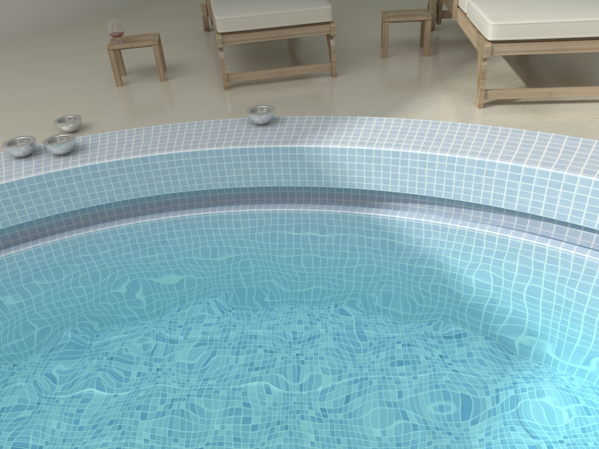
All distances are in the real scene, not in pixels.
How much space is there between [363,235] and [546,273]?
0.73m

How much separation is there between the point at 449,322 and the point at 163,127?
1.62 meters

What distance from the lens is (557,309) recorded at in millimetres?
1797

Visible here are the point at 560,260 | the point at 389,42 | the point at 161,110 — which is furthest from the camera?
the point at 389,42

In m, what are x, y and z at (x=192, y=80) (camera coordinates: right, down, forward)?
(-0.71, -0.96, 3.44)

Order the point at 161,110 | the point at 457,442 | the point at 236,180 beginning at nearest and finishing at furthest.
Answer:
the point at 457,442 < the point at 236,180 < the point at 161,110

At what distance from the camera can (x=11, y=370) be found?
172 centimetres

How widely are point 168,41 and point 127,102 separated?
1.53 meters

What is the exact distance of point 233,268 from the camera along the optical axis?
2.11 m

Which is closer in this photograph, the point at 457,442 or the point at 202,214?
the point at 457,442

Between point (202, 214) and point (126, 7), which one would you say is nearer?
point (202, 214)

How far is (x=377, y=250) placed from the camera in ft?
7.06

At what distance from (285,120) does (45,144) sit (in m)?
1.09

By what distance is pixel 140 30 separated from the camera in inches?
191

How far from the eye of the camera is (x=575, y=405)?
1.47m

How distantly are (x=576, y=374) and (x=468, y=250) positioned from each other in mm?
667

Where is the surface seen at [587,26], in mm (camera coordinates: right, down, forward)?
(1358, -938, 2451)

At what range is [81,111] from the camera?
3.06 metres

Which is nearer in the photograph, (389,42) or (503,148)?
(503,148)

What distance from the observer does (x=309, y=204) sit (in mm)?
2502

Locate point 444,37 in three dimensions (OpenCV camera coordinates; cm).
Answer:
(111, -144, 398)

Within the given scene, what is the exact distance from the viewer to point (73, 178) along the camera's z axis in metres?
2.26

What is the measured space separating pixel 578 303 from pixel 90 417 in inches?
64.9
